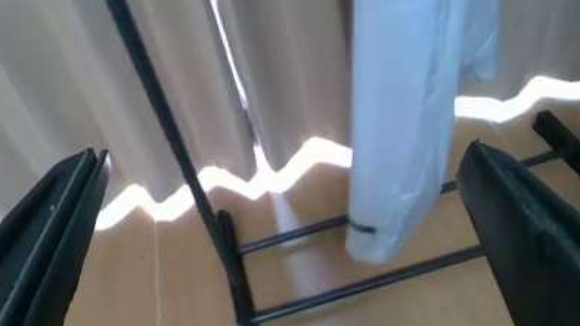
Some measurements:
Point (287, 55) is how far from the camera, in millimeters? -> approximately 897 millimeters
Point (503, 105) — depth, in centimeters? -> approximately 111.4 centimeters
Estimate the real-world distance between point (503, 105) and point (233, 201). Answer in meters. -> approximately 0.636 meters
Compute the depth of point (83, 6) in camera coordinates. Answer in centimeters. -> approximately 74.7 centimeters
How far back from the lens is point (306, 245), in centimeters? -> approximately 94.0 centimeters
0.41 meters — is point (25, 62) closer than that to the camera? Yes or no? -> no
